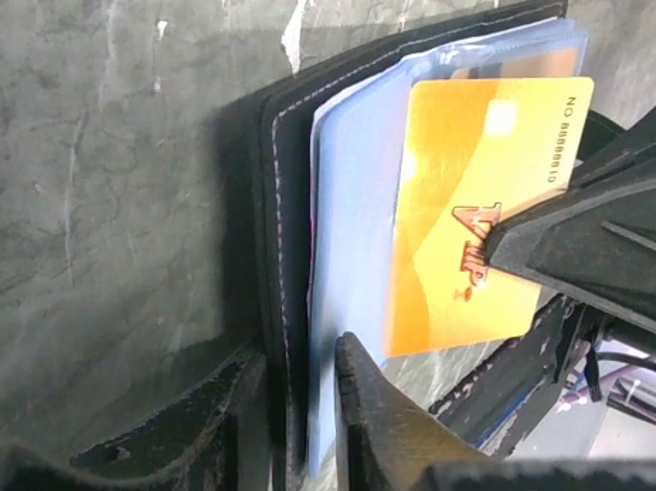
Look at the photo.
Input: How far is the tan-orange credit card at column 495, row 128 from my fingertips? Answer in millimeters.
Output: 76mm
